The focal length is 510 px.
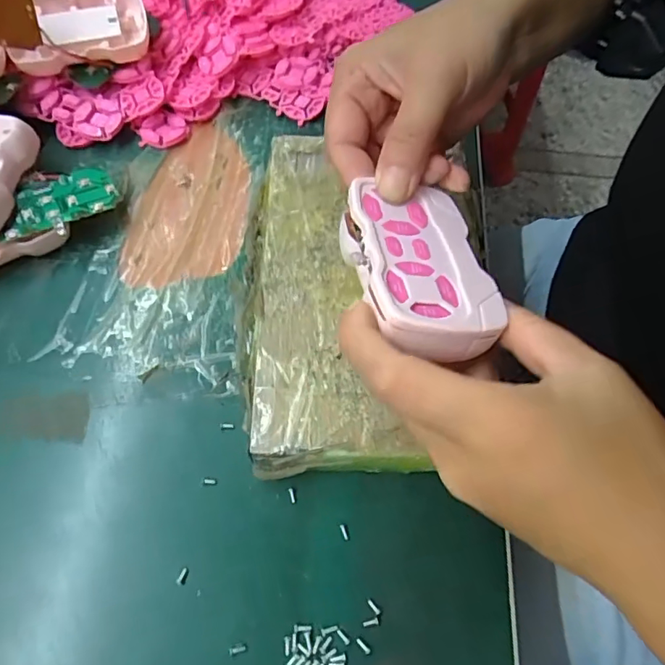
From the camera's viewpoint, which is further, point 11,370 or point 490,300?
point 11,370

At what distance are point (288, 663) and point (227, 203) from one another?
9.89 inches

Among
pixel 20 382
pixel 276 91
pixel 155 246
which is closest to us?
pixel 20 382

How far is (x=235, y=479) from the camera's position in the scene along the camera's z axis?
9.51 inches

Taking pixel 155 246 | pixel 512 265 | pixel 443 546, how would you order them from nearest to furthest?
1. pixel 443 546
2. pixel 155 246
3. pixel 512 265

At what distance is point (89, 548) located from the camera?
0.223 metres

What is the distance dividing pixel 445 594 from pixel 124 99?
1.155ft

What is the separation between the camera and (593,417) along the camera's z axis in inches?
6.37

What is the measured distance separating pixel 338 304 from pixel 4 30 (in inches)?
10.22

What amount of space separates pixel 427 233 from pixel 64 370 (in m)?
0.193

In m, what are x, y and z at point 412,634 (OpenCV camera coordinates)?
(0.033, 0.124, 0.212)

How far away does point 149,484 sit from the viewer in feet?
0.782

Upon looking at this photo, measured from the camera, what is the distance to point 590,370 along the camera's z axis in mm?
177

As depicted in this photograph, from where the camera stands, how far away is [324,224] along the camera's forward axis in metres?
0.291

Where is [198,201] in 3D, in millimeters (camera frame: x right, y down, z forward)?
(-85, -83, 326)

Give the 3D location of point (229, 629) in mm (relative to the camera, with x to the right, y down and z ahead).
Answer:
(-42, 122, 211)

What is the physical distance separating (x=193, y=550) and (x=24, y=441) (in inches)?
3.79

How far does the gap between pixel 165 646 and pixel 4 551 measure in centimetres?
8.1

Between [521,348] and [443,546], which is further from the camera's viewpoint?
[443,546]

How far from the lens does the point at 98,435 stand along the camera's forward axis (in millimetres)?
247

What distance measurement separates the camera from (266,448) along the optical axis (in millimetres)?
227

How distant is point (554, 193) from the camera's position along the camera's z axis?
141.2 cm

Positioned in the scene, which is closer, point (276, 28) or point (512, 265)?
point (276, 28)
